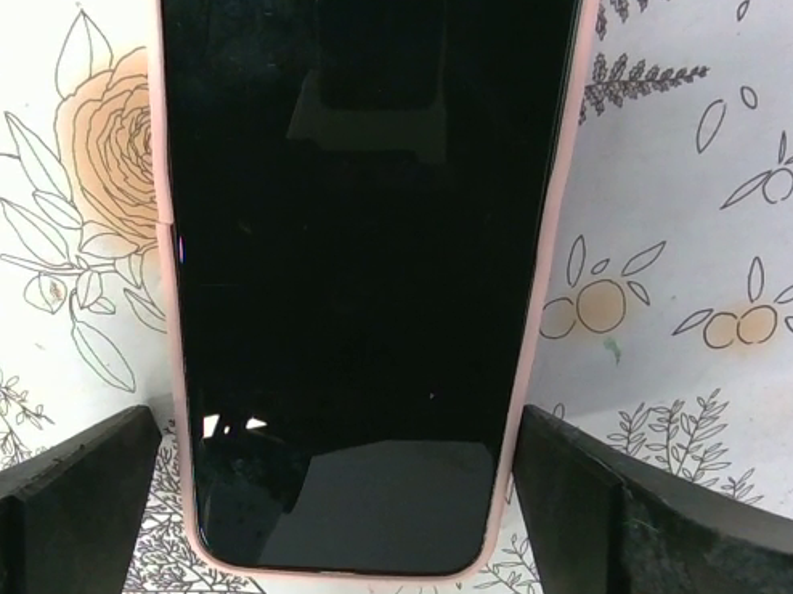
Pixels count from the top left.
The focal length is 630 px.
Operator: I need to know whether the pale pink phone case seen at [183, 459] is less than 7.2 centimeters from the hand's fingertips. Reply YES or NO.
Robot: YES
